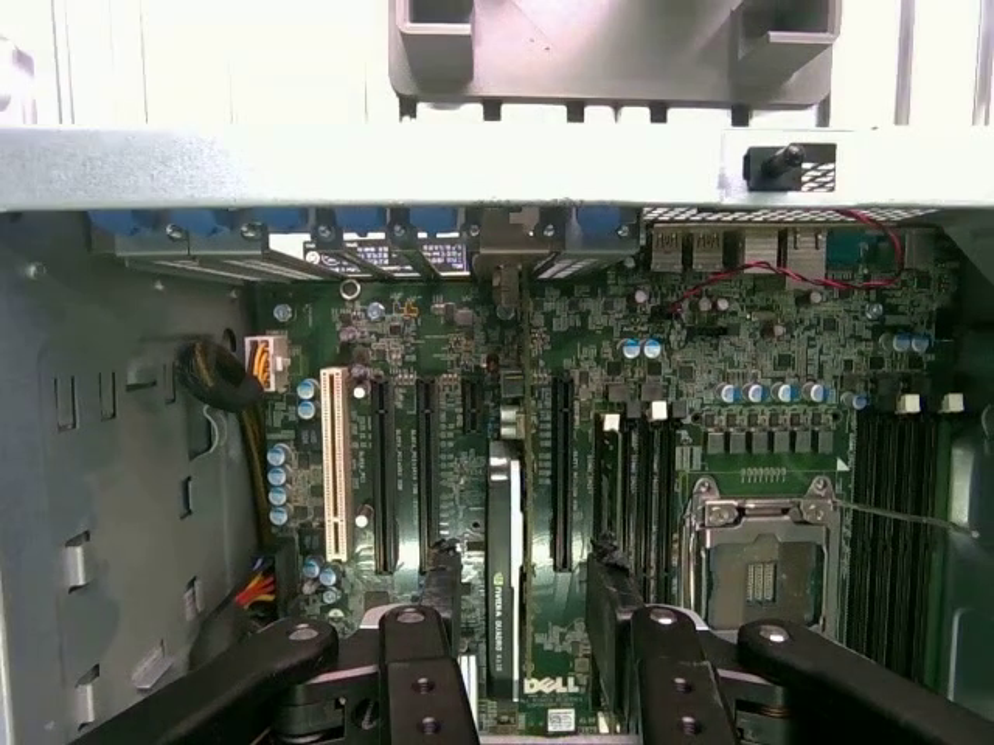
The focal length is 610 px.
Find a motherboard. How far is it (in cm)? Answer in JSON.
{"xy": [660, 415], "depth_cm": 26.3}
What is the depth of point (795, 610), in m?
0.290
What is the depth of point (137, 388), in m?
0.191
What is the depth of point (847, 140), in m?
0.127
